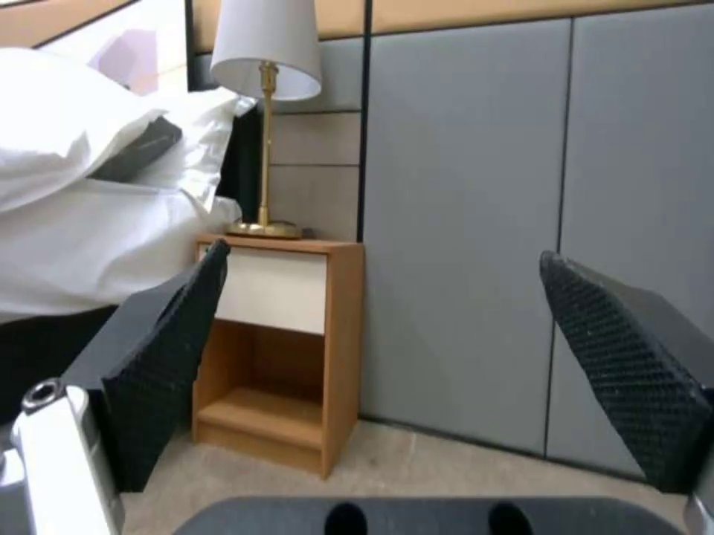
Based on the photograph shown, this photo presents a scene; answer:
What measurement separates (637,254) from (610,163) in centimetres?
18.2

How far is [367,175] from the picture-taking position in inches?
43.43

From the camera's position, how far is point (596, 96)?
90.4 cm

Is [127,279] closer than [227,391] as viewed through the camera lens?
Yes

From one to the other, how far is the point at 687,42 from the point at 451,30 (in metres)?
0.546

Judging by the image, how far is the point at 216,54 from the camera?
2.952ft

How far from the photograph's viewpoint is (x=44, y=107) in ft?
2.073

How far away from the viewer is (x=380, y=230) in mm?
1100

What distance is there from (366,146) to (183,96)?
581 mm

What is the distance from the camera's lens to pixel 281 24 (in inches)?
34.80

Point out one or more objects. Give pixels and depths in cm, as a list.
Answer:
- brass lamp (265,134): 101.9 cm

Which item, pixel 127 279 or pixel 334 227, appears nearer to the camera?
pixel 127 279

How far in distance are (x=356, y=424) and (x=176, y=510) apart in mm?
537

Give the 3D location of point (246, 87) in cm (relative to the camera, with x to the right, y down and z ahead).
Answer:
(-34.0, -40.3, 107.9)

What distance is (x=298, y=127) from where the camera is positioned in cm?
115.8

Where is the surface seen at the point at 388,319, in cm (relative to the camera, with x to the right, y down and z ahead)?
(8.7, 12.1, 110.3)

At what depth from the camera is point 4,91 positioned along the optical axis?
63.0 cm
